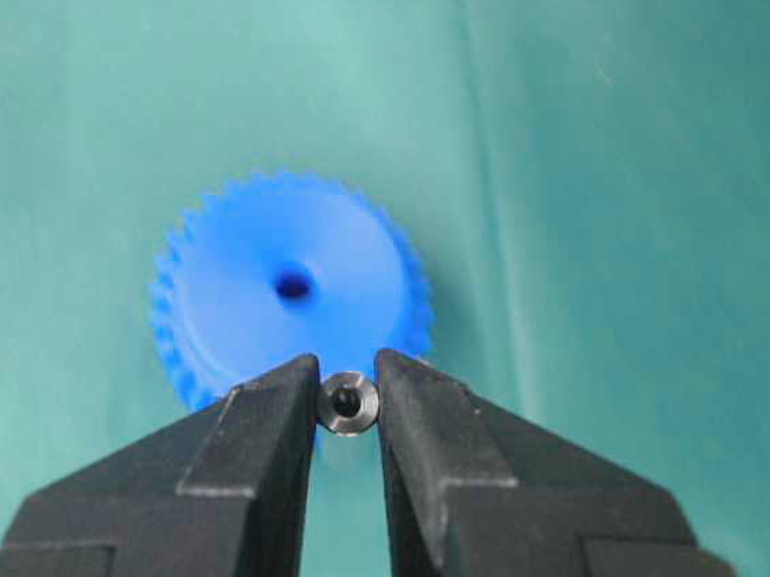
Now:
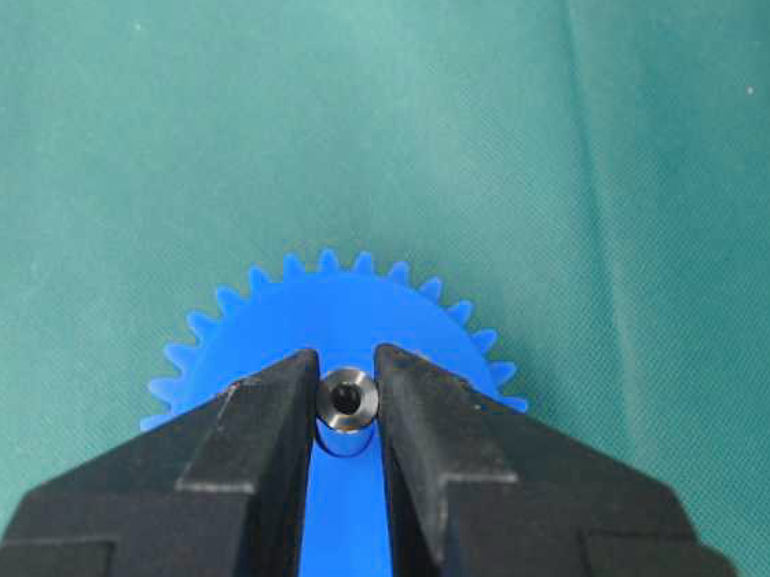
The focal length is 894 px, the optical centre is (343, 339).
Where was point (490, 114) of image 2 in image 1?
[408, 88]
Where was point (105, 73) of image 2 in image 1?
[118, 50]
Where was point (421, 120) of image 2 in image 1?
[356, 90]
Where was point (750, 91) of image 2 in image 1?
[604, 77]
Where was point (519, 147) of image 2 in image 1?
[429, 112]
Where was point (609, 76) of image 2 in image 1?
[499, 63]
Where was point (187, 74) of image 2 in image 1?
[181, 53]
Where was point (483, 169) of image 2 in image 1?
[402, 127]
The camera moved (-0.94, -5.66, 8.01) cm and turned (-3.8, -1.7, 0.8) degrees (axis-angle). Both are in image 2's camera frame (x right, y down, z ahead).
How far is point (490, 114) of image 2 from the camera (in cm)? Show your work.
In image 1: (408, 88)
Lens distortion: small
With the camera's turn undone = (408, 88) rotated by (3.8, 1.7, -0.8) degrees = (432, 21)
Shift in y = 21 − 114 = -93 px
Pixels from centre = 21 − 339 = -318 px
Depth = (focal length × move down − pixels from centre × move ahead) ÷ shift = (894 × (-5.66) − (-318) × 8.01) ÷ (-93) = (-5060.04 − (-2547.18)) ÷ (-93) = -2512.86 ÷ (-93) = 27.0 cm
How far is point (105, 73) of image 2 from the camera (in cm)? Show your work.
In image 1: (118, 50)
Lens distortion: small
With the camera's turn undone = (118, 50) rotated by (3.8, 1.7, -0.8) degrees = (137, -12)
Shift in y = -12 − 73 = -85 px
Pixels from centre = -12 − 339 = -351 px
Depth = (focal length × move down − pixels from centre × move ahead) ÷ shift = (894 × (-5.66) − (-351) × 8.01) ÷ (-85) = (-5060.04 − (-2811.51)) ÷ (-85) = -2248.53 ÷ (-85) = 26.5 cm
